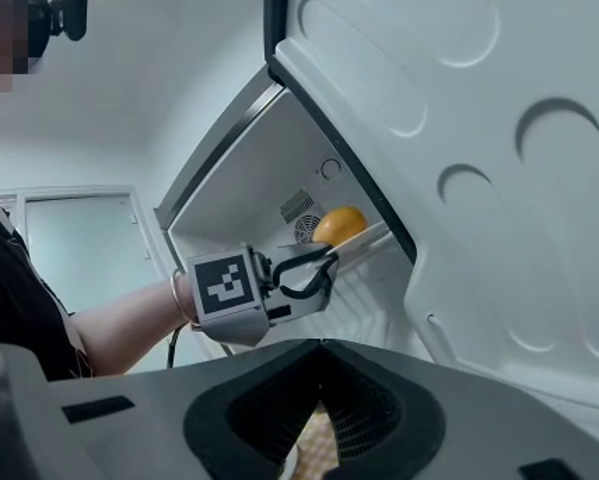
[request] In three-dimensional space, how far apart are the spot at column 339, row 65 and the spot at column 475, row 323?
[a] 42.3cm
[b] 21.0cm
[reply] b
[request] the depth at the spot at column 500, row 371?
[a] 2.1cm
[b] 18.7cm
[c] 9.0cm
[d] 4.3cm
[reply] c
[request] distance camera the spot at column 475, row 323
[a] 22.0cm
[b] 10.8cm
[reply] b
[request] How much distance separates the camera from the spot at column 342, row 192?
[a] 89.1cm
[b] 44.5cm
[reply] b
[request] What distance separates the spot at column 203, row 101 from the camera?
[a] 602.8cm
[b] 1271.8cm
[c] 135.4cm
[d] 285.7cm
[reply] c
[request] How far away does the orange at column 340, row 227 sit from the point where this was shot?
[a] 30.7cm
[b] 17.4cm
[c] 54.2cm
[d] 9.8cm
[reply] a
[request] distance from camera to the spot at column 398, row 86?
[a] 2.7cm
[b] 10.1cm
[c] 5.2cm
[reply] b
